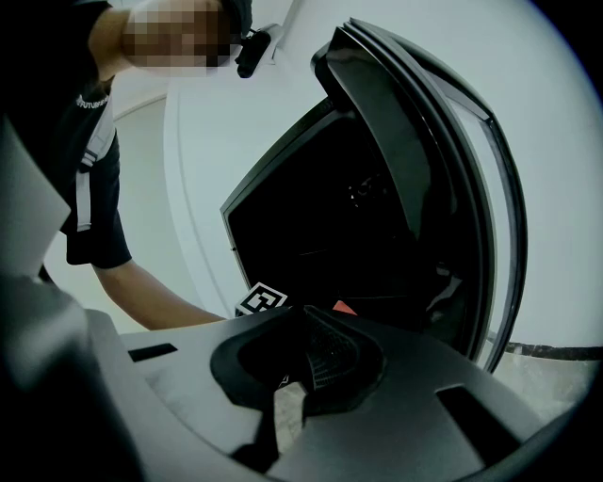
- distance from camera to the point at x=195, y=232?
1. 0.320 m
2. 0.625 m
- 2
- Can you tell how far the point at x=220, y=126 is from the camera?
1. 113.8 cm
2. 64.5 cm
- 2
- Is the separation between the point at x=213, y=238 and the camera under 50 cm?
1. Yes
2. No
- 2
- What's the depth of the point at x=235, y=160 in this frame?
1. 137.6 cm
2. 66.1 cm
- 2
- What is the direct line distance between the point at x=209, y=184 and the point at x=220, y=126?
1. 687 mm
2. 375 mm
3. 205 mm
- 2
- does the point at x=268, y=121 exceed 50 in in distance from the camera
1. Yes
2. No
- 2
